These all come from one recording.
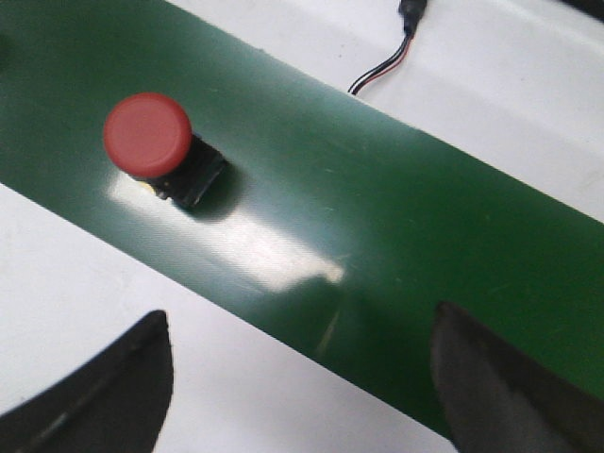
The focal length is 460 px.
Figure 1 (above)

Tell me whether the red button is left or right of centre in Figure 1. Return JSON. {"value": "left"}
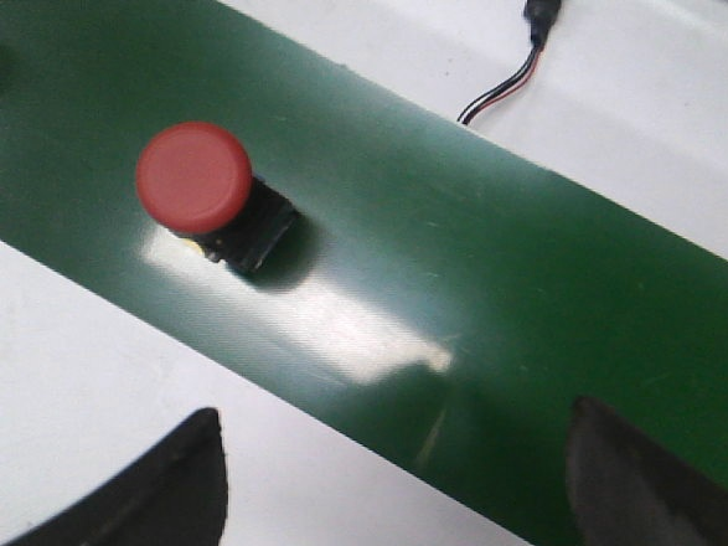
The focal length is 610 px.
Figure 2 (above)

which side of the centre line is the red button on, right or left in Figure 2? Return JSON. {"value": "left"}
